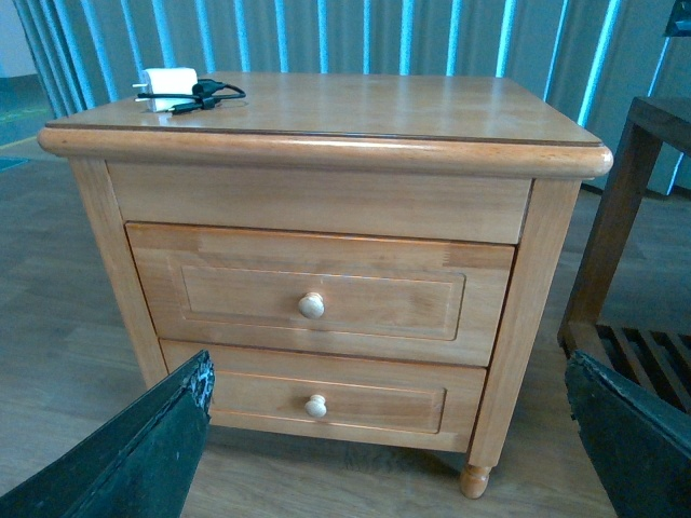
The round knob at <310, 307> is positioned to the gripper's left.
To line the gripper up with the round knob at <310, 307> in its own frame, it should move 4.4 centimeters left and 17.6 centimeters down.
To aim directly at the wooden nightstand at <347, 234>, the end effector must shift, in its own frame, down.
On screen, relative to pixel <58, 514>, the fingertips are higher.
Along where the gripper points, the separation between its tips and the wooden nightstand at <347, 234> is 27.7 centimeters.
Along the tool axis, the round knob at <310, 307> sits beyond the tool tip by 26.6 centimeters.
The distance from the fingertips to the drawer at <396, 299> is 32.3 centimeters.
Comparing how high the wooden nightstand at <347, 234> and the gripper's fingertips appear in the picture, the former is higher.
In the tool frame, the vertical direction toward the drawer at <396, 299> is down.
